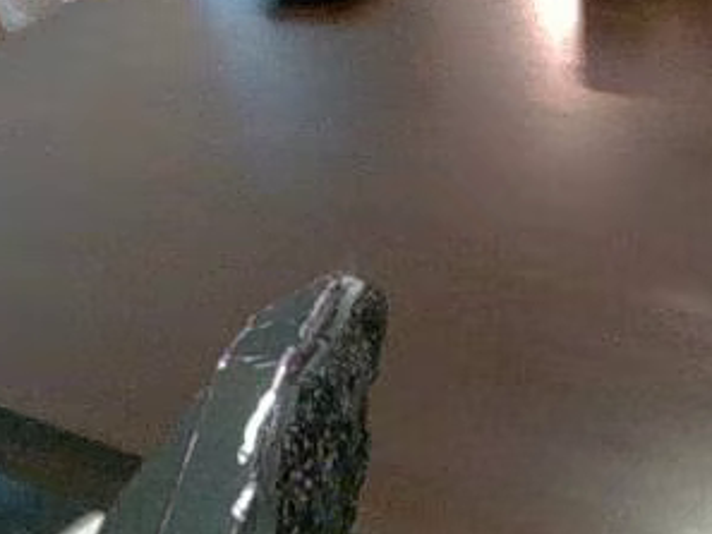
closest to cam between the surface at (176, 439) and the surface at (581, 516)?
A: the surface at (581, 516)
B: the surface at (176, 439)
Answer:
B: the surface at (176, 439)
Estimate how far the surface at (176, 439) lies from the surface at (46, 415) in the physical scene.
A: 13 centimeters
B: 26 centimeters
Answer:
B: 26 centimeters
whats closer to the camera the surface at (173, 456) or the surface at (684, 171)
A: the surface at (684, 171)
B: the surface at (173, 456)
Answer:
B: the surface at (173, 456)
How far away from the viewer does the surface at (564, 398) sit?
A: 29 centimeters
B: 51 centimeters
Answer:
A: 29 centimeters
